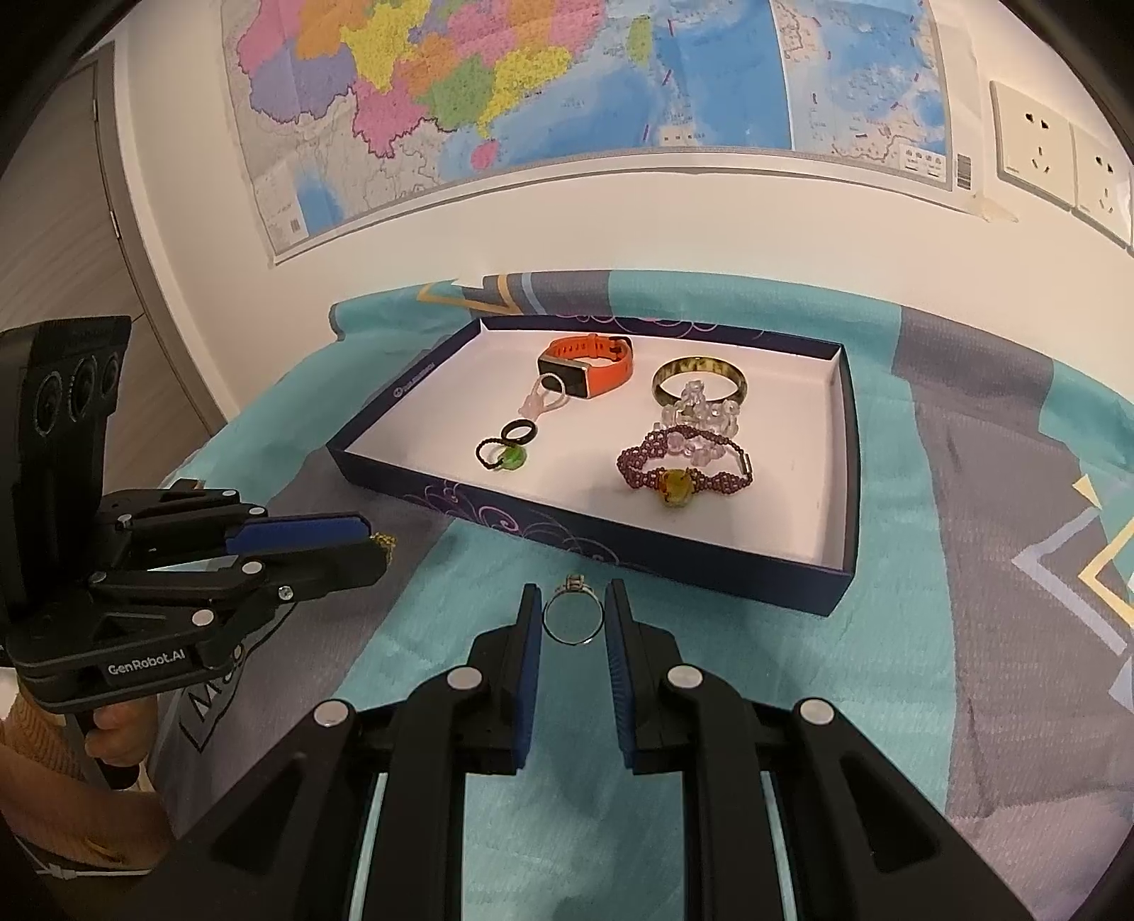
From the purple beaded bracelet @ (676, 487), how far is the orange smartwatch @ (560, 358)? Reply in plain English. Looks like 13.1 cm.
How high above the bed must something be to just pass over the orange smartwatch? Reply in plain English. Its top is 2.5 cm up.
